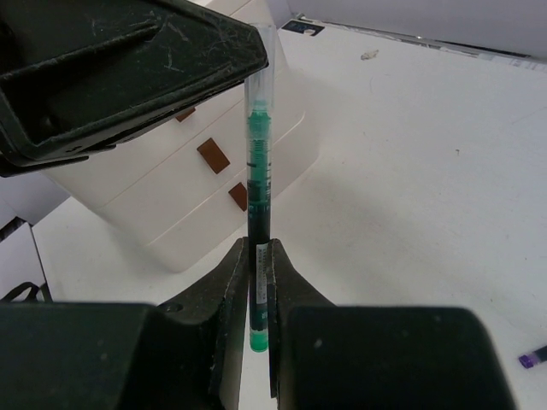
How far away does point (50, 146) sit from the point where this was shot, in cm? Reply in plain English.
The camera is separated from point (50, 146) by 10.1cm.
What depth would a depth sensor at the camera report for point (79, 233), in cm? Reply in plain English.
The distance from the camera to point (79, 233) is 57.3cm.
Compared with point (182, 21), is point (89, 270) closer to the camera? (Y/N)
N
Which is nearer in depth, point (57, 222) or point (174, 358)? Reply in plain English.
Of point (57, 222) and point (174, 358), the camera is closer to point (174, 358).
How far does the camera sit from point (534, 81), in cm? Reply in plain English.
The depth of point (534, 81) is 43.2cm.
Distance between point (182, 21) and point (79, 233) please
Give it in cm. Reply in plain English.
The Euclidean distance from point (182, 21) to point (79, 233) measures 56.6cm.
